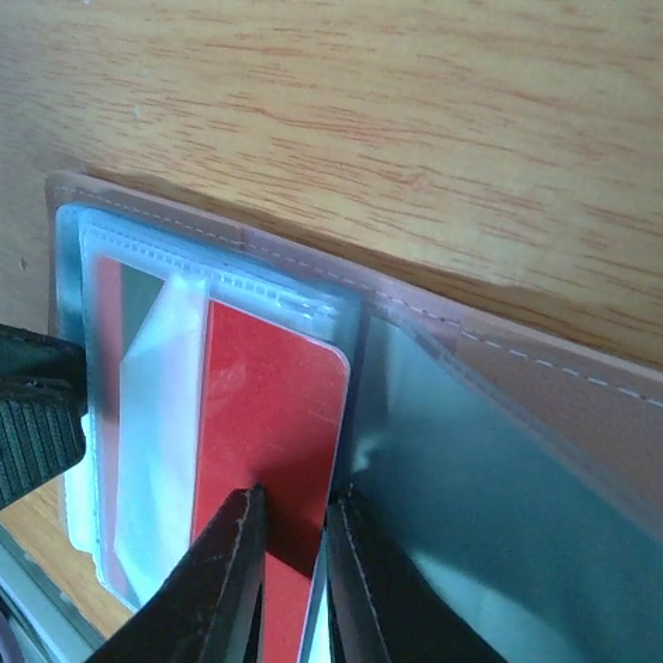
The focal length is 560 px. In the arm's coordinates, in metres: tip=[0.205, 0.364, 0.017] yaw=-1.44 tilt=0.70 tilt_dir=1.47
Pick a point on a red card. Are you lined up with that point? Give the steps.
Red card: pixel (273, 382)
Spot straight below the gripper: (296, 517)
Error right in the picture ≈ -0.002 m
Error up in the picture ≈ 0.026 m
Picture right, in the arm's axes = (cos(yaw), sin(yaw)) = (cos(-1.44), sin(-1.44)) = (0.130, -0.991)
Picture up, in the arm's axes = (-sin(yaw), cos(yaw)) = (0.991, 0.130)
Move = error right × picture right + error up × picture up = -0.002 × (0.130, -0.991) + 0.026 × (0.991, 0.130) = (0.026, 0.005) m
New position = tip + move = (0.205, 0.364) + (0.026, 0.005) = (0.231, 0.369) m
Distance to move = √(0.026² + 0.005²) = 0.026 m
Lined up (within 0.02 m)? 0.026 ≥ 0.02, so no
